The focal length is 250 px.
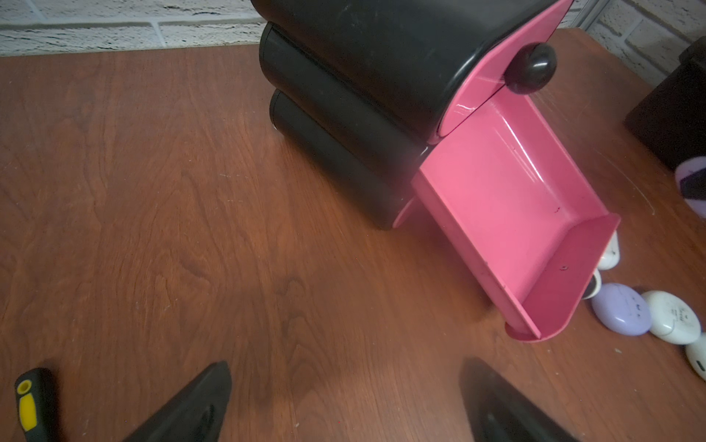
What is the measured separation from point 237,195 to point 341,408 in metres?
0.227

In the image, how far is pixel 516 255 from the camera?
9.76 inches

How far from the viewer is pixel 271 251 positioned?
10.20 inches

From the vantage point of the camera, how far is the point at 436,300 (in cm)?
25.4

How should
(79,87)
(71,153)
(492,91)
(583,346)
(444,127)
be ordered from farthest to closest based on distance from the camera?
(79,87) → (71,153) → (583,346) → (492,91) → (444,127)

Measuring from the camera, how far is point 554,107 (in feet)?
1.393

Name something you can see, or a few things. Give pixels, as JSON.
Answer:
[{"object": "yellow-and-black screwdriver", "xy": [28, 402]}]

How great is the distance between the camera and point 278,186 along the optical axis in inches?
11.65

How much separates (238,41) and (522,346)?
0.593m

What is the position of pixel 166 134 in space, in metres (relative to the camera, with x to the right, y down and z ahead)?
(-0.231, -0.109, 0.315)

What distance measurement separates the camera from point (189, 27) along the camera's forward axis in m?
0.413

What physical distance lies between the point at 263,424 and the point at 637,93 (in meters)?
0.772

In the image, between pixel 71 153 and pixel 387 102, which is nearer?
pixel 387 102

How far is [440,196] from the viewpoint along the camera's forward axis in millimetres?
190

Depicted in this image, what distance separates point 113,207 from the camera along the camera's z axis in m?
0.264

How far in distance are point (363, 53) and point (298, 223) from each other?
0.169 meters

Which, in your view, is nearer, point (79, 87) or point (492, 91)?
point (492, 91)

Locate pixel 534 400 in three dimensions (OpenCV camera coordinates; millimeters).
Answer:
(169, 147, 223)
